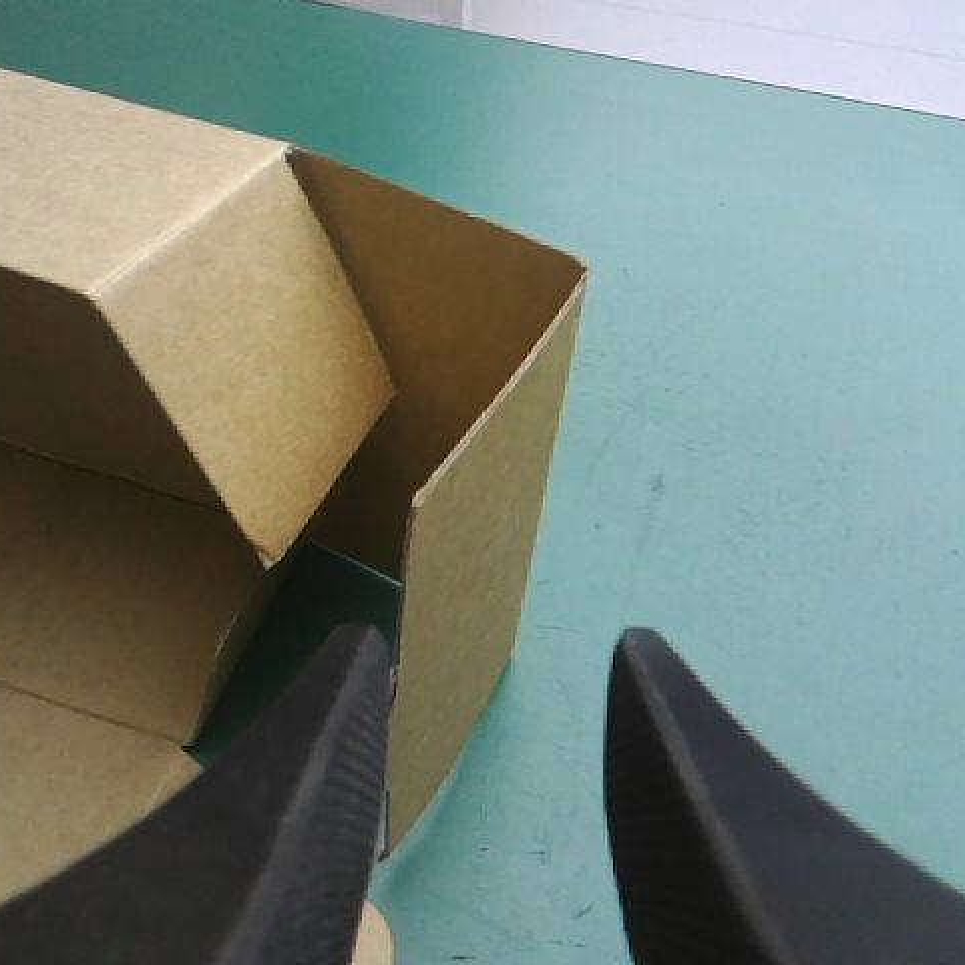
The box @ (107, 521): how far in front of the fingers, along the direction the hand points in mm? 278 mm.
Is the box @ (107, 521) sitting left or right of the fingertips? Left.
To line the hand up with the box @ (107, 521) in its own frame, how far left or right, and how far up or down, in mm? Left: 162 mm, then down: 110 mm.
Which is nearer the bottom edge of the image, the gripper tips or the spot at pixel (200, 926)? The spot at pixel (200, 926).
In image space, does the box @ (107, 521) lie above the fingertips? Yes.
